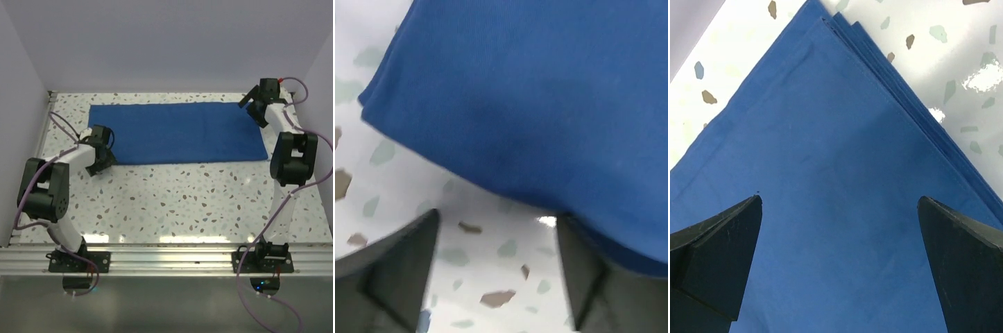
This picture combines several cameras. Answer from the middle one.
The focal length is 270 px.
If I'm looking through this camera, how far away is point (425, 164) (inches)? 5.7
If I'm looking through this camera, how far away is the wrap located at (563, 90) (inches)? 5.0
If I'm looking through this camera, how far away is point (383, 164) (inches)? 5.7
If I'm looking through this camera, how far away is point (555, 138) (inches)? 5.2
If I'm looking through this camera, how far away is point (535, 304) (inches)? 6.9
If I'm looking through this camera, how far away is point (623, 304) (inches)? 2.4
